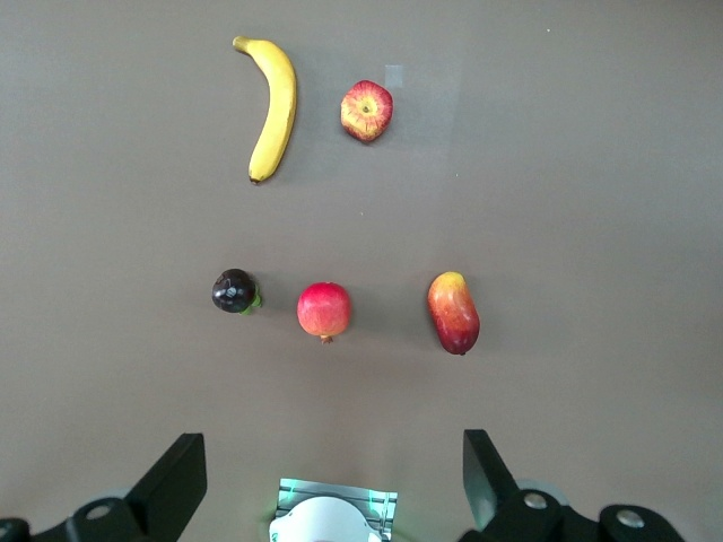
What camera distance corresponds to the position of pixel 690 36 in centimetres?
58.4

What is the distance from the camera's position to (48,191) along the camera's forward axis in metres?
0.63

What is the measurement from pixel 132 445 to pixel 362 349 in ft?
1.36

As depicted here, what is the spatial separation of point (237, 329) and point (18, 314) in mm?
342

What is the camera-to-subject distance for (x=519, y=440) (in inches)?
27.83

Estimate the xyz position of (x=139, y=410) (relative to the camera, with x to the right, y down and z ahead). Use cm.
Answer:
(-36.5, 21.8, 70.3)

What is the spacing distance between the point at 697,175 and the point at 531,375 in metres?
0.37

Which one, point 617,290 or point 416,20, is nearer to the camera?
point 416,20

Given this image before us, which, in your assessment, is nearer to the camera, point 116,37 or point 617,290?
point 116,37

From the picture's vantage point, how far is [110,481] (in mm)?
731

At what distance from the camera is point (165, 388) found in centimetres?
69.5

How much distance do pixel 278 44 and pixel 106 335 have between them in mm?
506

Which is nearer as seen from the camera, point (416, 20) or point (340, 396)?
point (416, 20)

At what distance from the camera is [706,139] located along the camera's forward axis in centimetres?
60.9

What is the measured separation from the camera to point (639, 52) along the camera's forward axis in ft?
1.93

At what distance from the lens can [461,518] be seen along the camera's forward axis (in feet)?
2.42

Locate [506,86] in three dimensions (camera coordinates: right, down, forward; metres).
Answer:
(0.195, -0.261, 0.599)

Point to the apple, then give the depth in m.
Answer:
(368, 112), 0.556 m
